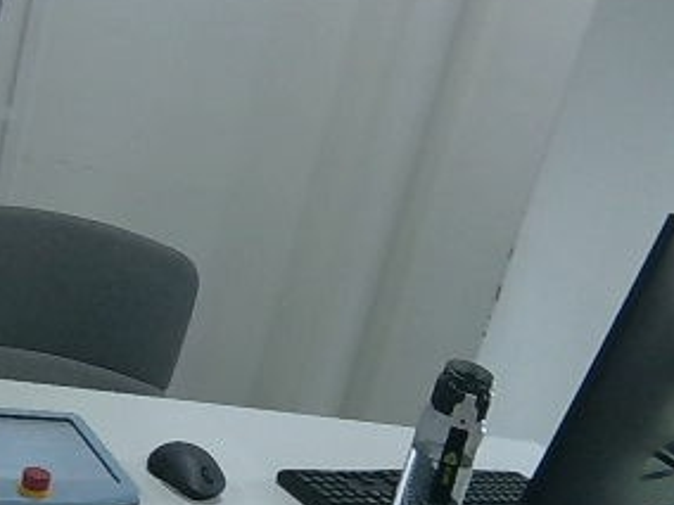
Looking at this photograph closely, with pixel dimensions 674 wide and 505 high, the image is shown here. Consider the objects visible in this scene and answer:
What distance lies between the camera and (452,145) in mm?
2645

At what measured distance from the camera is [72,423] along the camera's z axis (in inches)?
49.20

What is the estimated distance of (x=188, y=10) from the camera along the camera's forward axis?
9.050 feet

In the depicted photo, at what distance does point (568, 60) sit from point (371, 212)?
63.1cm

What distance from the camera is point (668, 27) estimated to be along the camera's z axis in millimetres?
2513

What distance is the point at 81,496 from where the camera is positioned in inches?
42.19

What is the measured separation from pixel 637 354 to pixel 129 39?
6.399 ft

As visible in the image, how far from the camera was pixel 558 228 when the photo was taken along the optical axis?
2.50 m

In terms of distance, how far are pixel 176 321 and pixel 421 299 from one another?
0.83 m

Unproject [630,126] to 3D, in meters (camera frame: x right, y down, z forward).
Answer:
(0.624, -0.265, 2.530)

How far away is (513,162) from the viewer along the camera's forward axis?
2490 mm

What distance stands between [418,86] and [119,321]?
112.8 centimetres

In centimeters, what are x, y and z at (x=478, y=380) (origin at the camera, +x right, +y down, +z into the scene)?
(14.5, 13.4, 116.7)

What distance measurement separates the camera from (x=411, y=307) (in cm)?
266.5

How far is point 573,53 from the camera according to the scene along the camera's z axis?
2.41 meters

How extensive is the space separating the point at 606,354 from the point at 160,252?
43.06 inches

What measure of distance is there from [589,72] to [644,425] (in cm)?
144.4

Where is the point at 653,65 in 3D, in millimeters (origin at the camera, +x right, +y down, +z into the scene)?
(665, -392, 2518)
